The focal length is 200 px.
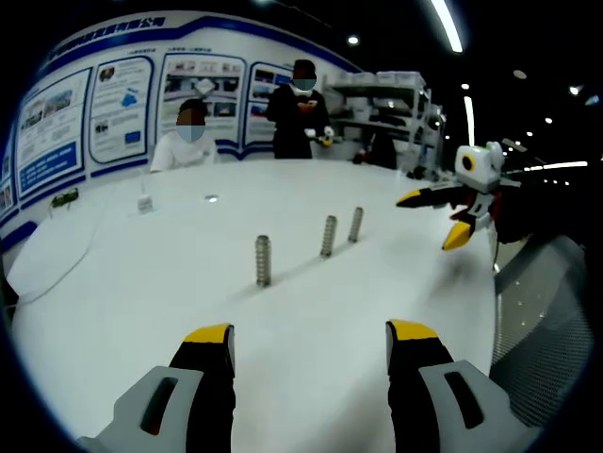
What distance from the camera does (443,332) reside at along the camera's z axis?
0.156 meters

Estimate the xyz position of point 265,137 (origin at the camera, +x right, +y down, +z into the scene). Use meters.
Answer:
(-0.508, -1.166, 2.252)

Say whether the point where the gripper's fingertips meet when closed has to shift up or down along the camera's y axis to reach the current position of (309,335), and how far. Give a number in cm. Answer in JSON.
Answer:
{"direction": "down", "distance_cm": 3.3}

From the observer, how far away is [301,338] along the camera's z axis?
0.509 ft

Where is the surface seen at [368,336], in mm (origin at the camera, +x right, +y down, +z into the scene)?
(58, 97, 160)

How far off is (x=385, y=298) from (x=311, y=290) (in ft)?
0.285

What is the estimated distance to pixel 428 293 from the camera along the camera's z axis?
215 mm

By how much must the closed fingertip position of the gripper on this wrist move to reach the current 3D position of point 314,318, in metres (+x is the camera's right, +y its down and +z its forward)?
(0.004, 0.024, 0.062)

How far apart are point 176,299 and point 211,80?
2276 mm

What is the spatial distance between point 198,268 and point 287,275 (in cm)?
11.2

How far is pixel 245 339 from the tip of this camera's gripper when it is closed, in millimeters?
70

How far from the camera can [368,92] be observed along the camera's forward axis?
2250mm

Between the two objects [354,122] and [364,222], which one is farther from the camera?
[354,122]

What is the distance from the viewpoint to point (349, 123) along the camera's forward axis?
241.6cm

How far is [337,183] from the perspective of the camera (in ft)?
2.380

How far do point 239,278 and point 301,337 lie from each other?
3.95 inches

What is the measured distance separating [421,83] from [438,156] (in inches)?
66.80

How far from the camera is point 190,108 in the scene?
0.918 m

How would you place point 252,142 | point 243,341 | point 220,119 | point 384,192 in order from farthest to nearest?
point 252,142
point 220,119
point 384,192
point 243,341

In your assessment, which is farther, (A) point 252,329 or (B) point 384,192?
(B) point 384,192

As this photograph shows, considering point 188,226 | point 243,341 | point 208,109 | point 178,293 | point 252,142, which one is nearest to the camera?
point 243,341

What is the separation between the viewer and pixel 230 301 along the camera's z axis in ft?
0.595

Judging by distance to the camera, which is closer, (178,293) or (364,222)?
(178,293)

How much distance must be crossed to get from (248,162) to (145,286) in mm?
967

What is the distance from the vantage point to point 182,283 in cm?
18.9

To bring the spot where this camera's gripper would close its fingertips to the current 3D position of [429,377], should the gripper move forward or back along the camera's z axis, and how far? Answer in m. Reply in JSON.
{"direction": "back", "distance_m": 0.066}

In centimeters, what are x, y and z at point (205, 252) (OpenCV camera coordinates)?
(-13.8, 2.9, 25.0)
